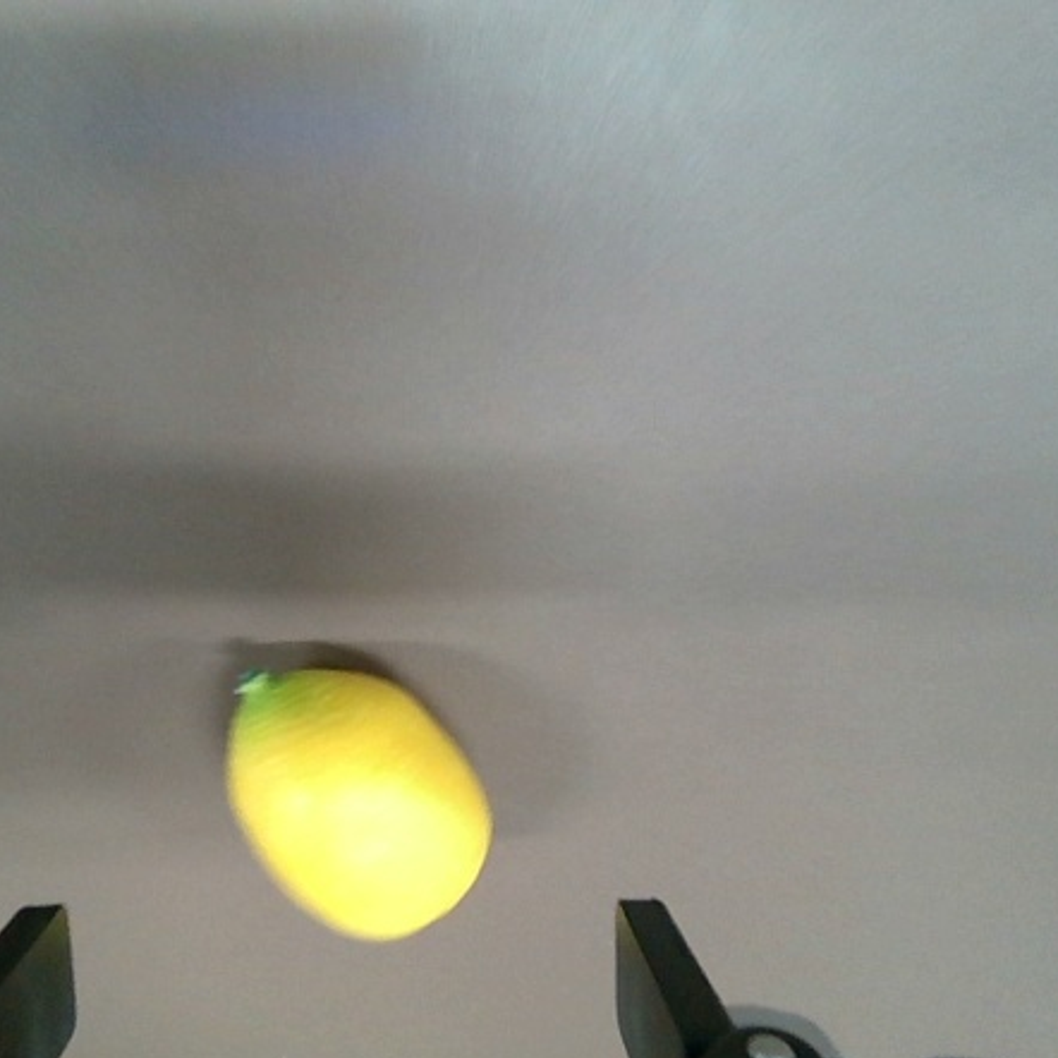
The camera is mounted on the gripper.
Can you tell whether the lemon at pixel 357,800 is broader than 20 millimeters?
Yes.

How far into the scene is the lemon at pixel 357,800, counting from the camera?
23.3 centimeters.

